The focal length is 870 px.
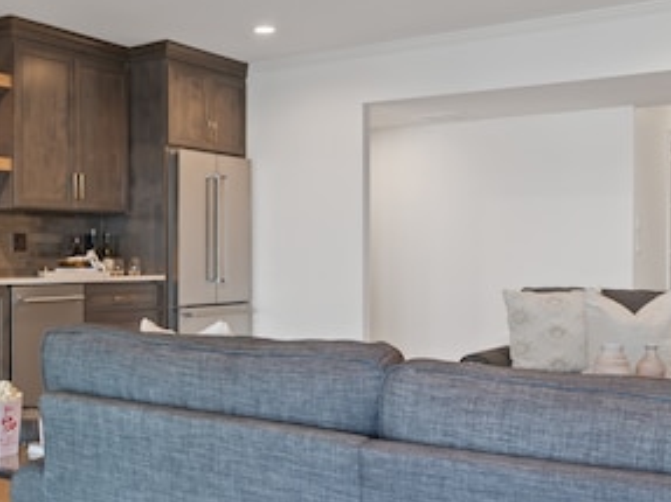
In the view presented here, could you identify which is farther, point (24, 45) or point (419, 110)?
point (419, 110)

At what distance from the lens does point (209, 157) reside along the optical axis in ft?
20.4

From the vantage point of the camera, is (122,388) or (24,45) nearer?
(122,388)

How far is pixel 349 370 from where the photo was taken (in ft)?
5.32

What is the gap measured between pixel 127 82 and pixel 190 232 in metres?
1.19

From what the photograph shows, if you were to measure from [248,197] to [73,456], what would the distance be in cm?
489

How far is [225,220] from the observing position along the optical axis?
20.9ft

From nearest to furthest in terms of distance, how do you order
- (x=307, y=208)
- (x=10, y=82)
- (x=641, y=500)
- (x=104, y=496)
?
(x=641, y=500) < (x=104, y=496) < (x=10, y=82) < (x=307, y=208)

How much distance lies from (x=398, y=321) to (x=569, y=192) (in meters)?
1.74

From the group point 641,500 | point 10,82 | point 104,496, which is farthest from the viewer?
point 10,82

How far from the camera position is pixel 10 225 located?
5.59 m

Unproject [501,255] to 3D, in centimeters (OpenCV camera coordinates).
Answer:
(129, 4, 717)

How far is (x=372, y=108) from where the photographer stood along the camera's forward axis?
6.36 m

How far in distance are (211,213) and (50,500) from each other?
14.6ft

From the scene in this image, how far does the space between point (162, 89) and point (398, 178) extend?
2.42 m

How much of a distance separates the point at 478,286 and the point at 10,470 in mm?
5555

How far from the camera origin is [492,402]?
149cm

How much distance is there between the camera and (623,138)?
669 cm

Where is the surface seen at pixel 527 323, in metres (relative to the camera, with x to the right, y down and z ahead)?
(0.92, 0.36, 4.45)

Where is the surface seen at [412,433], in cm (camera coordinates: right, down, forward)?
(13, 32, 153)

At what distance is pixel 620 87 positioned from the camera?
19.3ft

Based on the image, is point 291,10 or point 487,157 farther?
point 487,157

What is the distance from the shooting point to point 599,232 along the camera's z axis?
679cm
